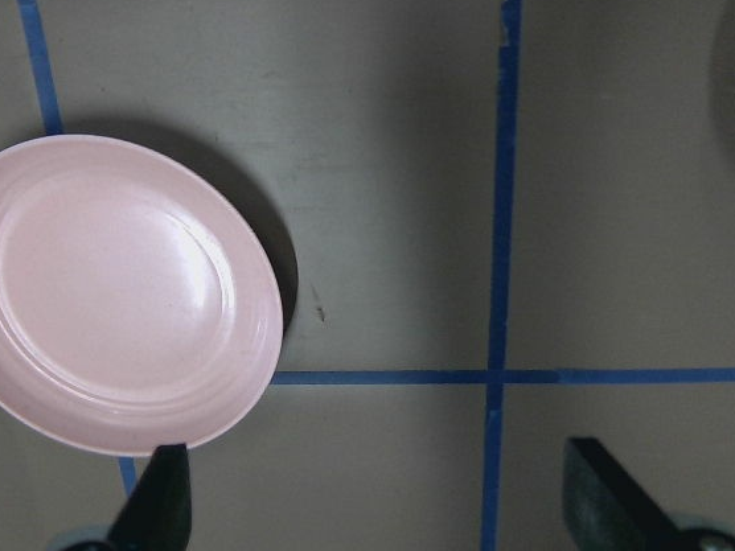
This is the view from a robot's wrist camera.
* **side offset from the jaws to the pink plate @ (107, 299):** 0.137 m left
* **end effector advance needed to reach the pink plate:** 0.190 m
